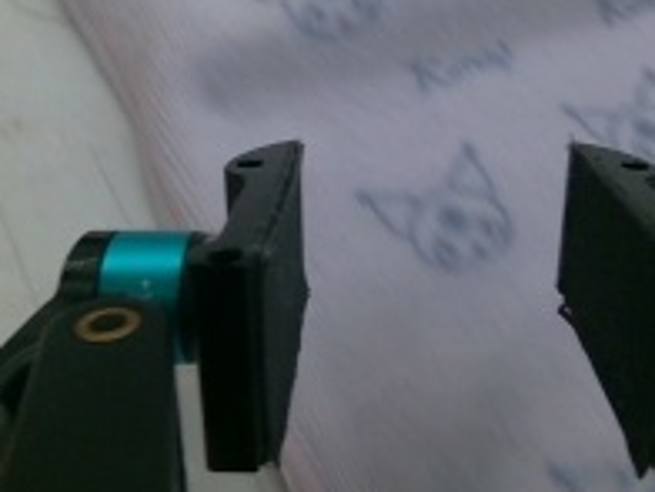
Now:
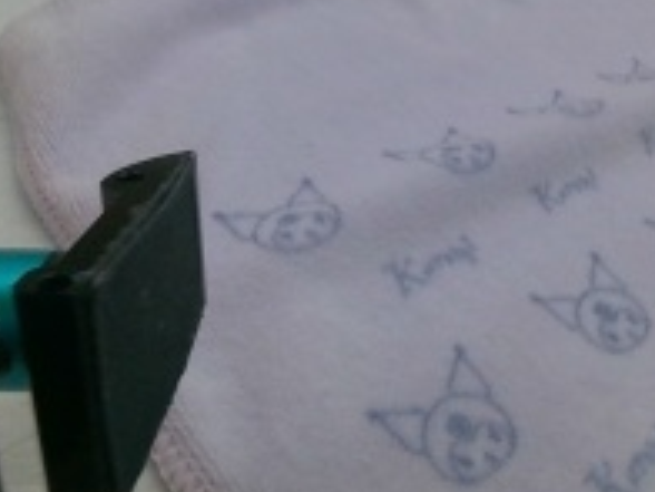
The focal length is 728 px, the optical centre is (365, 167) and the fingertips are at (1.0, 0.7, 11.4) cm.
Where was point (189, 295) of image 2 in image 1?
[298, 271]
